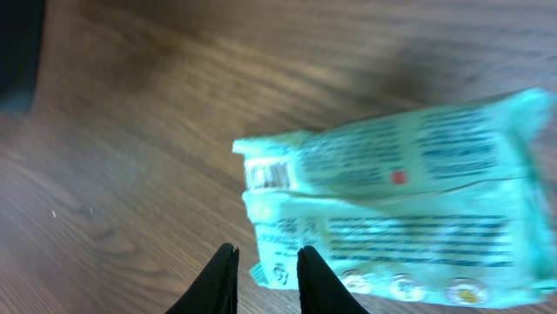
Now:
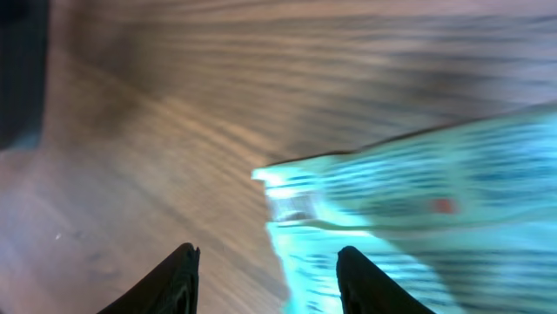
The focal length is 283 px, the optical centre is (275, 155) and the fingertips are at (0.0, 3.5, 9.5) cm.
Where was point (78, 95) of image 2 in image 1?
[90, 45]
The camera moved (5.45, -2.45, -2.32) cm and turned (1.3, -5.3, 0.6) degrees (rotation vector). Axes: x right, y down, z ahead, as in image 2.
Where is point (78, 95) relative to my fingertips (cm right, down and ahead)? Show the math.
Same point in image 1: (90, 45)
Lens distortion: small
Without the rotation = (90, 45) rotated by (-1.3, 5.3, -0.6) degrees = (126, 60)
Disparity in x = 126 - 78 = 48 px
Pixels from centre = 126 - 275 = -149 px
Depth = (focal length · move right - pixels from centre · move ahead) / disparity = (283 · 5.45 - (-149) · (-2.32)) / 48 = (1542.35 - 345.68) / 48 = 1196.67 / 48 = 24.9 cm
Right of the camera ≈ -17.6 cm
Down from the camera ≈ -5.3 cm
From the fingertips = (right, down, depth) - fingertips = (-17.6, -5.3, 24.9) - (0.0, 3.5, 9.5) = (-17.6, -8.8, 15.4) cm
Between the fingers? no
